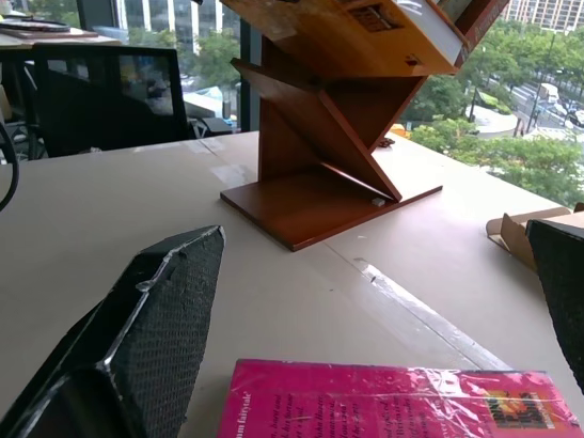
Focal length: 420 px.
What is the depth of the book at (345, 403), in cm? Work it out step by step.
Real size ≈ 20.8 cm
Endpoints: (226, 403), (564, 403)
Size in pixels = 564 - 226 = 338 px
Depth = focal length · real size / size in pixels = 420 · 20.8 / 338 = 25.8 cm
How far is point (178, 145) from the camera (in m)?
0.721
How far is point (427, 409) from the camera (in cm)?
25.3
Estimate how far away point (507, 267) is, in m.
0.457
